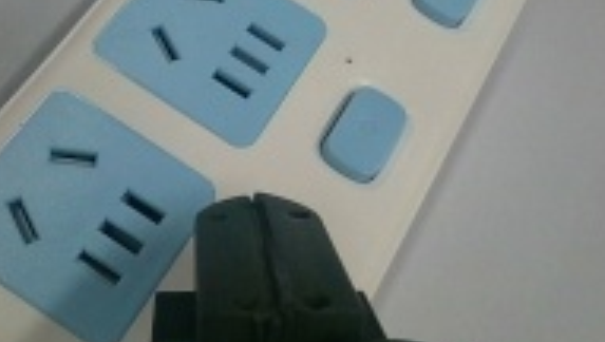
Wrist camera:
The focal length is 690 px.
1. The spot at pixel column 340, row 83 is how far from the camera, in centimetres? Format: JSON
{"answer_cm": 13.3}
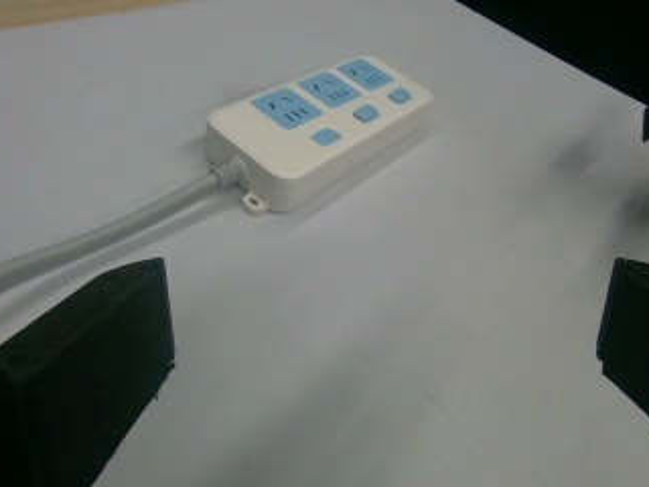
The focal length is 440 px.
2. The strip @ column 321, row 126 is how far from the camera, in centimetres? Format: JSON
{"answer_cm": 27.2}
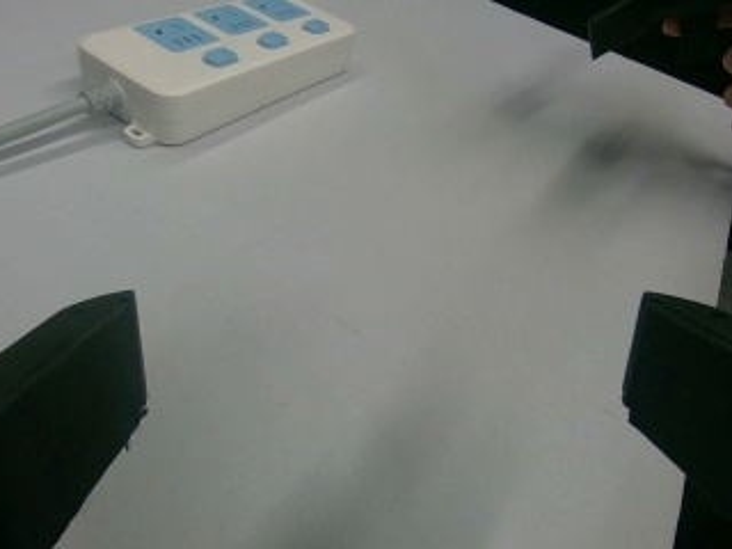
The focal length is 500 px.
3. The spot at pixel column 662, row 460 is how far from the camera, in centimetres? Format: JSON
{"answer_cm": 19.4}
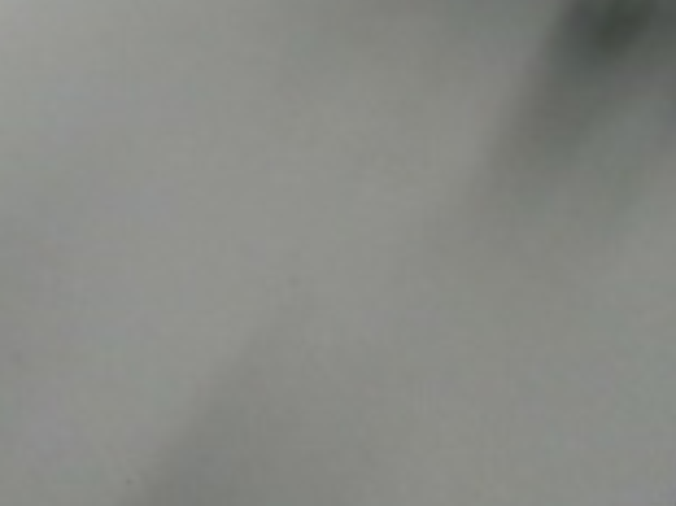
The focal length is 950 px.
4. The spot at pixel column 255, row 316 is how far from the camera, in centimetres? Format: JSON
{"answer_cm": 23.2}
